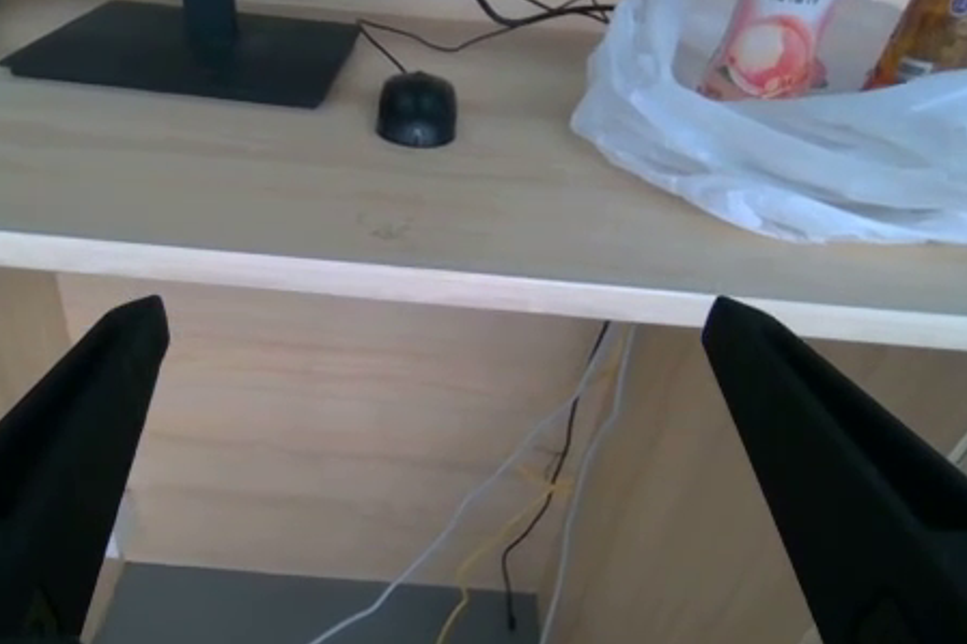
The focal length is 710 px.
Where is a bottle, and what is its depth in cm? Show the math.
Position in the image: (765, 67)
Opposite edges: (736, 4), (822, 33)
Apparent size = √((822 − 736)² + (33 − 4)²) = 91 px
True size ≈ 5.4 cm
Depth = focal length × true size ÷ apparent size = 710 × 5.4 ÷ 91 = 42.1 cm
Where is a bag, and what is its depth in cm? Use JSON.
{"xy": [933, 160], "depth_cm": 30.5}
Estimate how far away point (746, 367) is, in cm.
11.8
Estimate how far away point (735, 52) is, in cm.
44.7
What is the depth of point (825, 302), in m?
0.32
